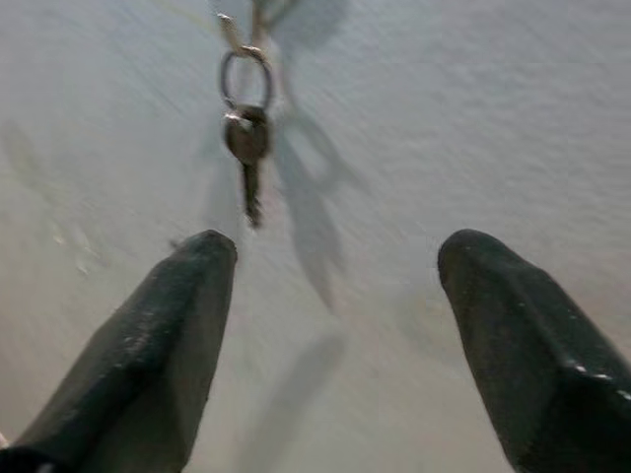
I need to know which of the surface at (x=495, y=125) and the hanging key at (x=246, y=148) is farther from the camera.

hanging key at (x=246, y=148)

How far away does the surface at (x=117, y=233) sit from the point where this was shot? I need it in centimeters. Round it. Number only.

25

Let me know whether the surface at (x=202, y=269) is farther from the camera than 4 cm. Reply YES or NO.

YES

